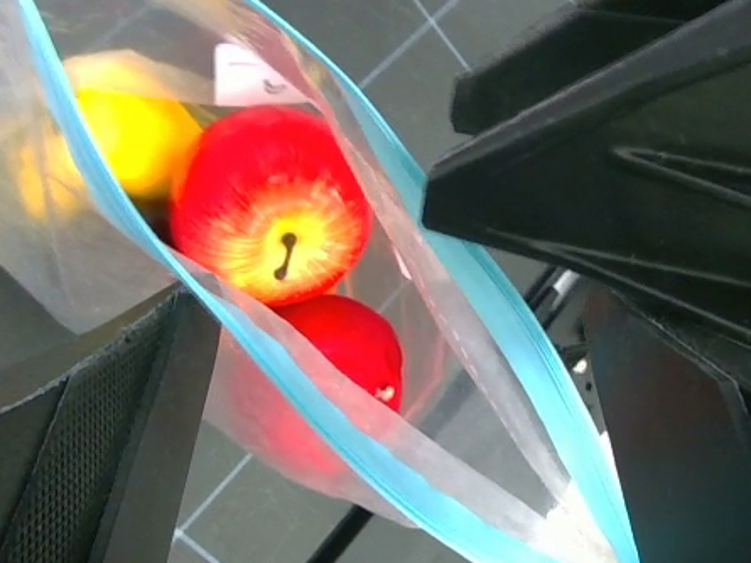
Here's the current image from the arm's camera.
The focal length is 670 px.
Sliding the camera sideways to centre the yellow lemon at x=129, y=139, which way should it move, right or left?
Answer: Left.
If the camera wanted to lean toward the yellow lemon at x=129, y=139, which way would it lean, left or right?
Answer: Left.
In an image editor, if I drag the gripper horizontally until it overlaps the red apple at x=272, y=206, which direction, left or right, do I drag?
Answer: Left.
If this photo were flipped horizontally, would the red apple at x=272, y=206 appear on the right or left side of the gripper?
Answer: Right.
